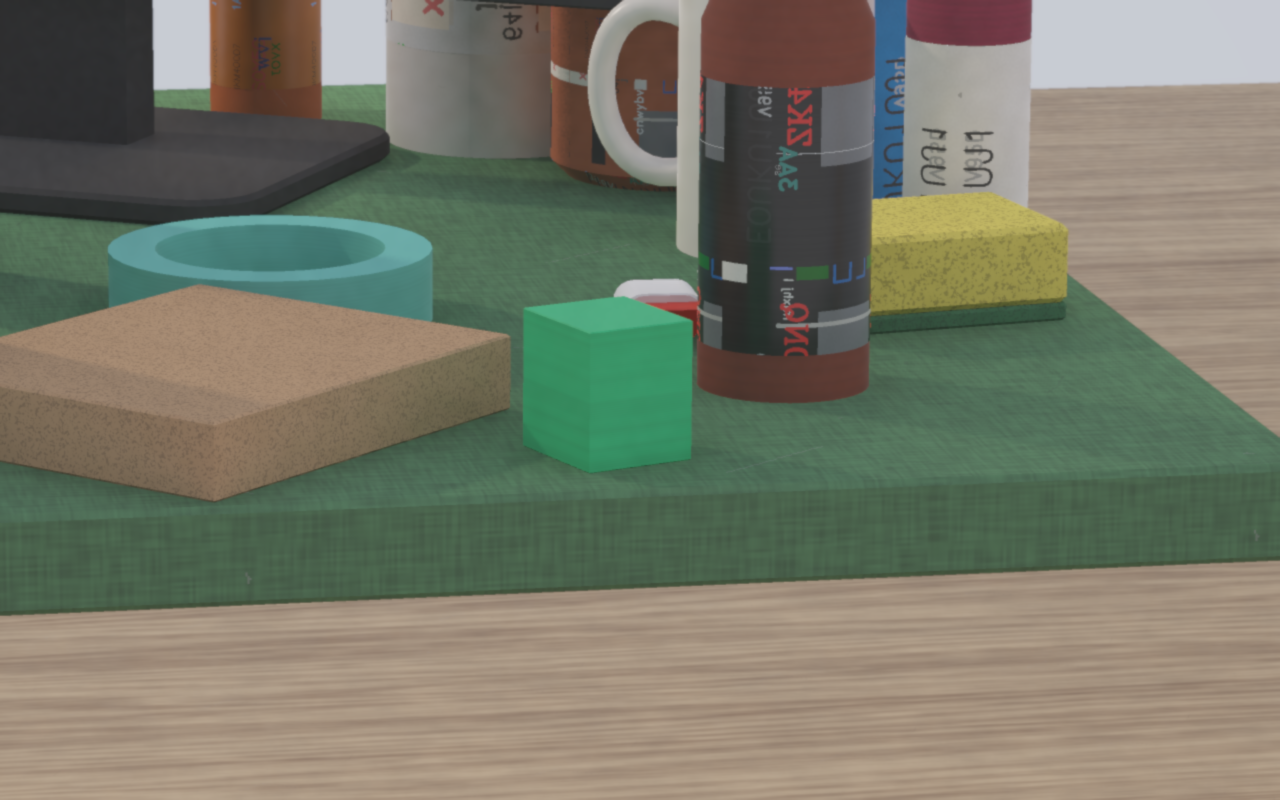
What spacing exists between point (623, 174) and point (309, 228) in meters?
0.212

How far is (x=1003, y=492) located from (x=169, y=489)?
0.245m

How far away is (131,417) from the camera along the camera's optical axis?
1.583 meters

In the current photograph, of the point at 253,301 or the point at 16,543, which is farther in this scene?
the point at 253,301

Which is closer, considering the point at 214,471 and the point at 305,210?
the point at 214,471

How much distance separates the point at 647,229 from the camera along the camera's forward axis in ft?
6.425

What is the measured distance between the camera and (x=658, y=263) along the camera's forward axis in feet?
6.238

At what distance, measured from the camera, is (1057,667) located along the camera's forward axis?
4.201m

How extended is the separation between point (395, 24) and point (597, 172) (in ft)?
0.400

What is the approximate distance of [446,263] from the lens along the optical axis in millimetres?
1898

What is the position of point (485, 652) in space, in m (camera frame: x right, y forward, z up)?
(-0.119, 4.228, -0.195)

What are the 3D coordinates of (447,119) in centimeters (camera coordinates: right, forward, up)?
(-7.3, 208.8, 10.7)

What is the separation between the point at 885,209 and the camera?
1833 millimetres

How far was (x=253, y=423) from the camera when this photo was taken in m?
1.581

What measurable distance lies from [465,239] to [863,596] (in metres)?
2.479

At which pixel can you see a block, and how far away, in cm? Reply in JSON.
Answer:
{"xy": [607, 384], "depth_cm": 160.6}

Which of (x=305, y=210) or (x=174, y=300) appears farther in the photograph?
(x=305, y=210)

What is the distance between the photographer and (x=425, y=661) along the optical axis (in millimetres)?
4202
